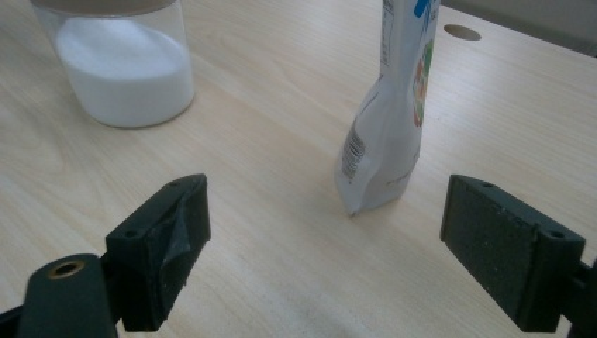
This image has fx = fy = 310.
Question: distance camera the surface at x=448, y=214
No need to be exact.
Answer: 4 inches

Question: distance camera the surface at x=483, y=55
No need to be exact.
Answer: 14 inches

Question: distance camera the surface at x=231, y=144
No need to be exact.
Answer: 8 inches

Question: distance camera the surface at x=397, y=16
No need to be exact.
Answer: 4 inches

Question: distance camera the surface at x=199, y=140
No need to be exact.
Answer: 8 inches

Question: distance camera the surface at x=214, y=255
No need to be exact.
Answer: 6 inches

